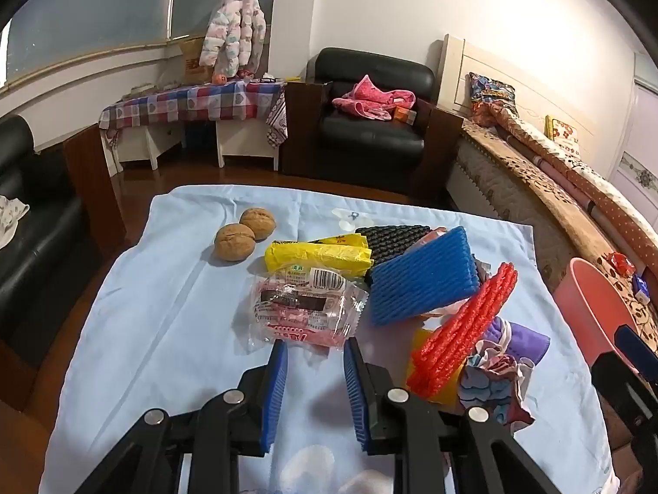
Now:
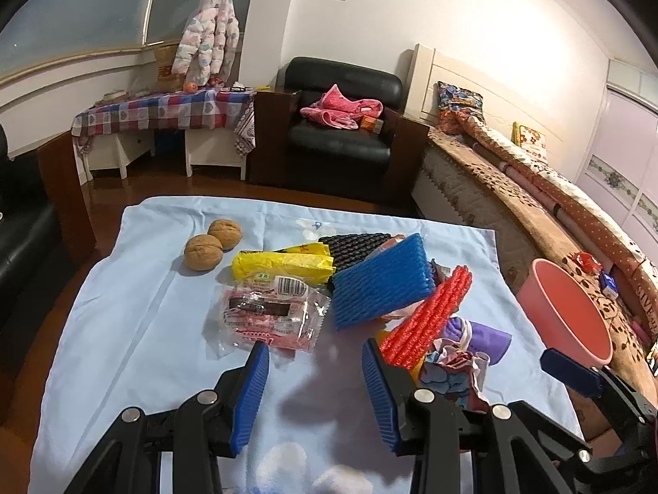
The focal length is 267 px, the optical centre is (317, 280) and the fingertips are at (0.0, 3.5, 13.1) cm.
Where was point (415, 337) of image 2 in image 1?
[459, 339]
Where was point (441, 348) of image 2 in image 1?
[483, 351]
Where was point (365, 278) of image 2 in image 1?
[405, 272]
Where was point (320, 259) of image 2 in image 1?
[357, 251]
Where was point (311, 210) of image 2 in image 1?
[347, 200]
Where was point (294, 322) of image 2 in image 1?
[329, 317]
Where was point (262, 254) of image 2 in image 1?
[297, 244]
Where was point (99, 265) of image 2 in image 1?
[124, 255]
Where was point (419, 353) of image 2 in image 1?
[462, 356]
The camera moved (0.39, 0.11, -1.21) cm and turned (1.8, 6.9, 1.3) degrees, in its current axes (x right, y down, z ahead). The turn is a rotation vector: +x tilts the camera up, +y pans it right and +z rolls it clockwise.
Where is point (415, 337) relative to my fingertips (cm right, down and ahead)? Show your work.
In image 1: (459, 339)
Lens distortion: too large to triangulate
Estimated depth ≈ 14.1 cm
Right of the camera ≈ 5.5 cm
Down from the camera ≈ 3.2 cm
Offset = (right, down, depth) - fingertips = (5.5, 3.2, 14.1) - (0.0, 3.5, 13.1) = (5.5, -0.3, 1.0) cm
Between the fingers? no
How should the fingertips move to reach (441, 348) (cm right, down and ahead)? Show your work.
In image 1: (483, 351)
Lens distortion: too large to triangulate
Estimated depth ≈ 17.1 cm
Right of the camera ≈ 8.8 cm
Down from the camera ≈ 4.9 cm
Offset = (right, down, depth) - fingertips = (8.8, 4.9, 17.1) - (0.0, 3.5, 13.1) = (8.8, 1.4, 4.0) cm
Between the fingers? no
